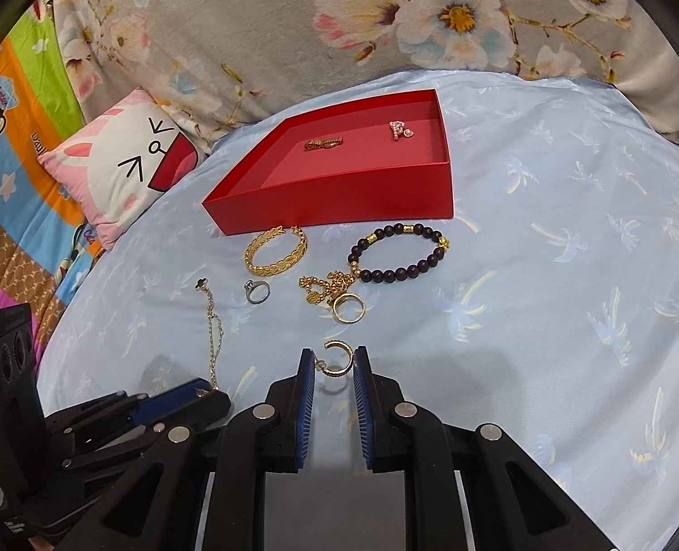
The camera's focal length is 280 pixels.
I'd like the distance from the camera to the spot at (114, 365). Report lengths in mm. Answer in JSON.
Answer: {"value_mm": 217}
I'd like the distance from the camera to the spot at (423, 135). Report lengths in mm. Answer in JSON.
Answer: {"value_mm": 317}
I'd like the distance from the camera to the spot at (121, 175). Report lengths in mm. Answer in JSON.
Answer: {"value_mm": 461}
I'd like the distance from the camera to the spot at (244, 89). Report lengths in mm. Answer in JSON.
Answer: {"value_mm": 511}
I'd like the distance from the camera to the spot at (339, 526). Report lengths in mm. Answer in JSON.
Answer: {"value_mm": 91}
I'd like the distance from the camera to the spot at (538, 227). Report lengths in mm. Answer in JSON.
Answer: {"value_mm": 172}
